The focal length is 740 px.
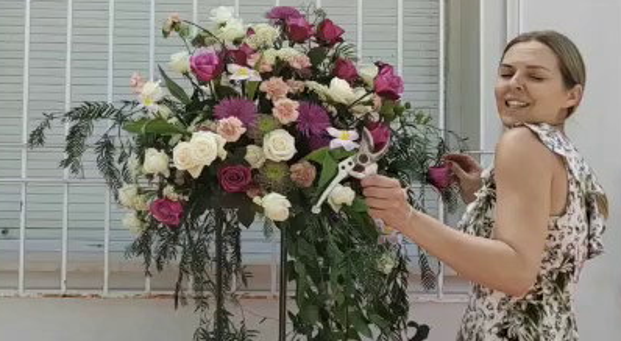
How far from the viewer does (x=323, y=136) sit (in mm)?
1487

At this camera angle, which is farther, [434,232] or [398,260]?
[398,260]

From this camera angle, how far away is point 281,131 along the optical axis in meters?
1.44

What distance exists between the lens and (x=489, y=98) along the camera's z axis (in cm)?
245

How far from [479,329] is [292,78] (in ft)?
2.22

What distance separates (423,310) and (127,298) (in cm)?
94

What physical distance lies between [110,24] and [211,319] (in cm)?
100

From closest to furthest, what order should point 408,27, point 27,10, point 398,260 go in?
point 398,260
point 27,10
point 408,27

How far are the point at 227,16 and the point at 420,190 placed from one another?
2.70 feet

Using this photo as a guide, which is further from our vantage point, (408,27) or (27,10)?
(408,27)

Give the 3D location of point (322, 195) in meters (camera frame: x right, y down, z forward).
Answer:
(0.02, 0.05, 1.43)

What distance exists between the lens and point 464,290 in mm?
2452

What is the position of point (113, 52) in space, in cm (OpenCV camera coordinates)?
(-67, -40, 251)

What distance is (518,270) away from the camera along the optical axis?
1422mm

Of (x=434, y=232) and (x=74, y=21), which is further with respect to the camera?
(x=74, y=21)

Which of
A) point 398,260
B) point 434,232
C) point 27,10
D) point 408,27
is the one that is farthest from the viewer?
point 408,27

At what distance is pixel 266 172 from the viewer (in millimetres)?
1460

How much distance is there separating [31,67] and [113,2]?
0.43 m

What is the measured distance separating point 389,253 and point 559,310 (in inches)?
14.6

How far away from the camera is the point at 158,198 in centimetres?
155

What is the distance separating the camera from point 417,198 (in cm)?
210

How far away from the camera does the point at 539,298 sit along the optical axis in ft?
5.13

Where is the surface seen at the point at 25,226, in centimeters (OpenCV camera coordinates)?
(-97, 19, 250)
